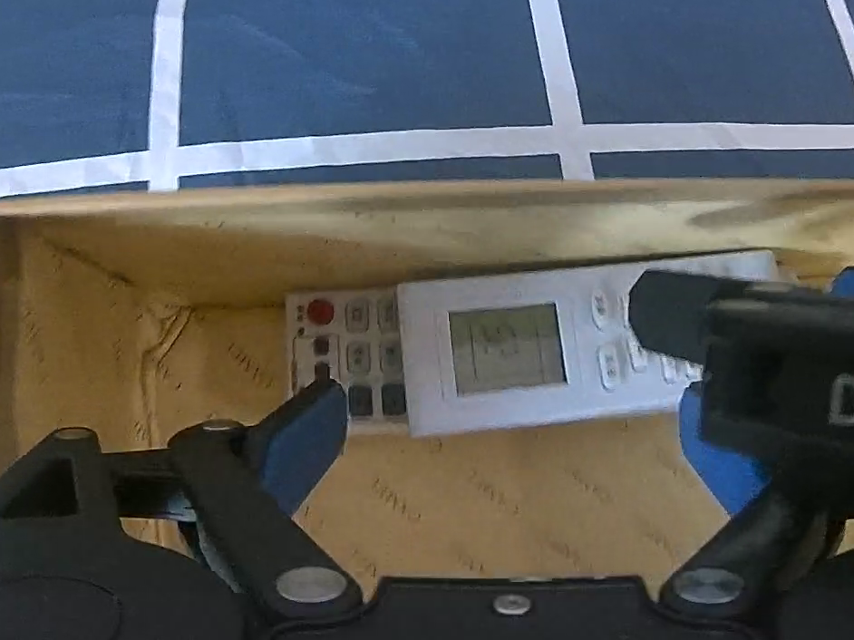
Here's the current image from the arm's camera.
What gripper opening do I need for the screen in centimetres? Roughly is fine.
3
The open cardboard box at pixel (68,282) is how far from the camera in centimetres? Roughly is fine.
14
